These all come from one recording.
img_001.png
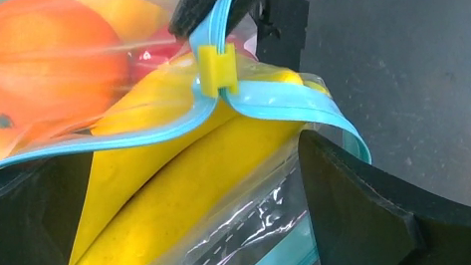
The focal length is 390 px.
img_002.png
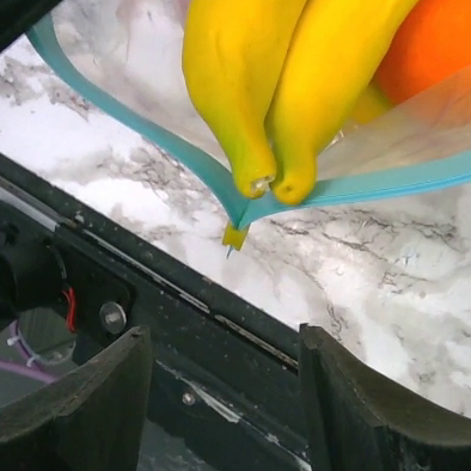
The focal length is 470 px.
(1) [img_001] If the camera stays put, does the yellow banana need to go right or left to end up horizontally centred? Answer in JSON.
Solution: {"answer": "right"}
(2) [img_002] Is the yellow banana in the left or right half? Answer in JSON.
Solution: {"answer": "right"}
